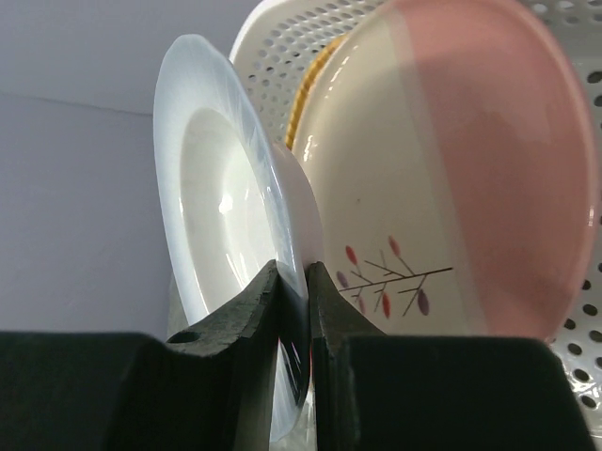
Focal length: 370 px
The distance between the lens and pixel (x=533, y=334) is 13.5 centimetres.
Between pixel (x=213, y=207) and pixel (x=277, y=77), the one lying at greater depth is pixel (x=277, y=77).
Judging by eye, pixel (x=335, y=133) is 24.5 centimetres from the camera.
The distance separating pixel (x=533, y=334) and pixel (x=335, y=133) is roughly 16.3 centimetres.
